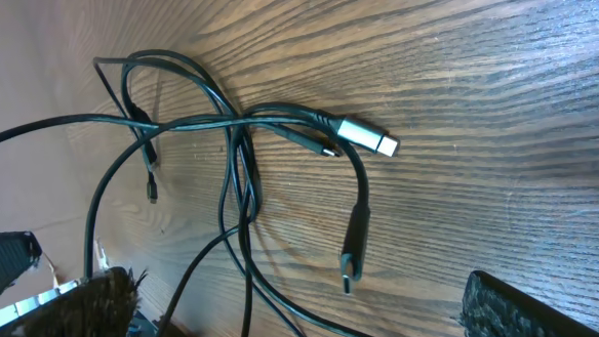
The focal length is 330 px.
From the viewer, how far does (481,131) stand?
0.124 metres

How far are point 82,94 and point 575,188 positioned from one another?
685 millimetres

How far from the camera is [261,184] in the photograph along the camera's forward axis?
0.243m

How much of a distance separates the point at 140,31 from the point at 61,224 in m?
0.702

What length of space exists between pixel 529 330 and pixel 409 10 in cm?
11.5

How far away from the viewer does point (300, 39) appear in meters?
0.178

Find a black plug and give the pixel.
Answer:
(353, 244)

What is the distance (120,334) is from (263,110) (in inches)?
6.02

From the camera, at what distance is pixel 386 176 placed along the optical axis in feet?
0.530

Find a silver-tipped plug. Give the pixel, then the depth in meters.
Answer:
(368,138), 0.156 meters

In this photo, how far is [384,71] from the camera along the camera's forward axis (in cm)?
14.7

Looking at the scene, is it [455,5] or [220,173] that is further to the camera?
[220,173]

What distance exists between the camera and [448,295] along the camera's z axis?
15.4 centimetres

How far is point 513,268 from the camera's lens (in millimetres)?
129

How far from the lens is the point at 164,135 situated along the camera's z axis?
353mm

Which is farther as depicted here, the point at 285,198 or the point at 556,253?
the point at 285,198

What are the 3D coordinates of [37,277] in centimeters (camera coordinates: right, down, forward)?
(-61.1, 25.3, 78.0)

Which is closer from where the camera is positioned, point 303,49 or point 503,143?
point 503,143

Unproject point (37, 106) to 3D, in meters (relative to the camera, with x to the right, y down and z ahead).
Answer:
(-0.625, -0.149, 0.793)
